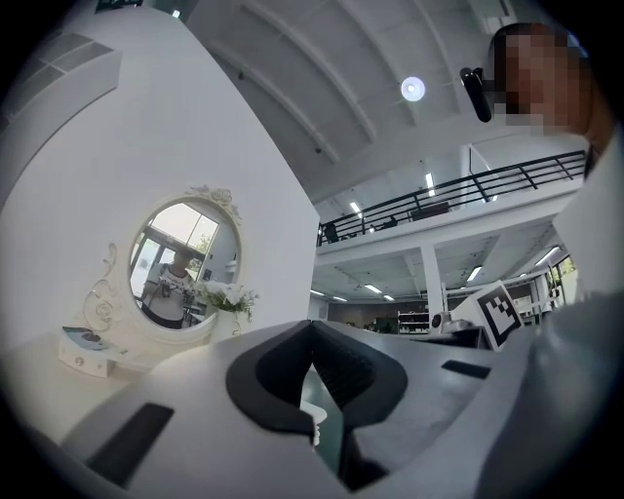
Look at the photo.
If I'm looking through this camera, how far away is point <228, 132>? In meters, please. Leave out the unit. 0.749
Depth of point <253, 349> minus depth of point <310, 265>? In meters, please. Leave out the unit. -1.094
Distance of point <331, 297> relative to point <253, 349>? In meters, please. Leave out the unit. 6.007
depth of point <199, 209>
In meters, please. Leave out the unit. 0.587
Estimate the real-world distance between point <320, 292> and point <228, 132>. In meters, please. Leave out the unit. 5.372
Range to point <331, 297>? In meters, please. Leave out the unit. 5.703
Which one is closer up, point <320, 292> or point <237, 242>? point <237, 242>
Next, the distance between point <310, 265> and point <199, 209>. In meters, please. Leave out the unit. 0.838
